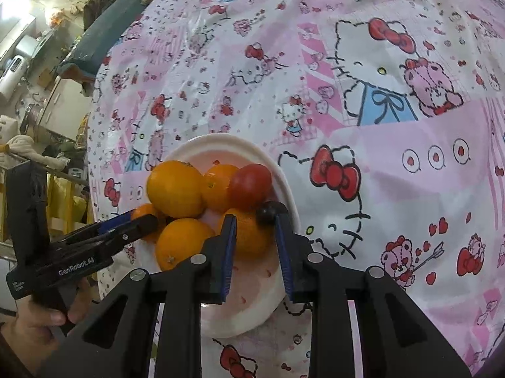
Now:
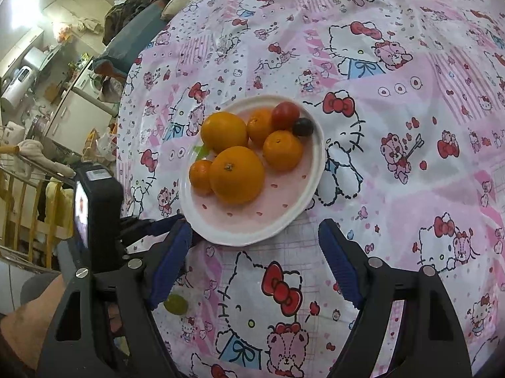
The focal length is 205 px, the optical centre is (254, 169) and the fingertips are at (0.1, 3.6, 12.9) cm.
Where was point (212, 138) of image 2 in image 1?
[157, 199]
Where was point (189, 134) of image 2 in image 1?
[147, 168]
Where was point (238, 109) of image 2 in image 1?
[197, 149]
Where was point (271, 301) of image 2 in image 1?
[228, 373]
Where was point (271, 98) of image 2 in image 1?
[237, 144]
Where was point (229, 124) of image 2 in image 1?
[174, 190]
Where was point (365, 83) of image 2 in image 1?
[384, 138]
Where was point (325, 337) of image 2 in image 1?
out of view
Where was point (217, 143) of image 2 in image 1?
[163, 206]
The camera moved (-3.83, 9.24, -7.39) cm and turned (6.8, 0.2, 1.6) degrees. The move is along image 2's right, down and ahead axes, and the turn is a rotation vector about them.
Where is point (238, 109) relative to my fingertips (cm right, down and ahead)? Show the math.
Same point in image 1: (197, 149)
Lens distortion: small
With the camera's turn undone = (197, 149) rotated by (-6.8, -0.2, -1.6) degrees = (196, 175)
Shift in y = 175 - 109 = 66 px
Pixels from centre = 175 - 169 = 6 px
Depth = (focal length * move down - pixels from centre * move ahead) / shift = (205 * 9.24 - 6 * (-7.39)) / 66 = (1894.2 - (-44.34)) / 66 = 1938.54 / 66 = 29.4 cm
Right of the camera ≈ -2.3 cm
Down from the camera ≈ -9.0 cm
From the fingertips = (right, down, depth) - fingertips = (-2.3, -9.0, 29.4) - (0.1, 3.6, 12.9) = (-2.4, -12.6, 16.5) cm
Would the fingertips close on that exact spot? no
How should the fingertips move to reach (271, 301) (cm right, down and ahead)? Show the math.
Same point in image 1: (228, 373)
Lens distortion: too large to triangulate
Estimated depth ≈ 17.4 cm
Right of the camera ≈ 1.7 cm
Down from the camera ≈ 13.4 cm
From the fingertips = (right, down, depth) - fingertips = (1.7, 13.4, 17.4) - (0.1, 3.6, 12.9) = (1.6, 9.8, 4.5) cm
Would the fingertips close on that exact spot? no
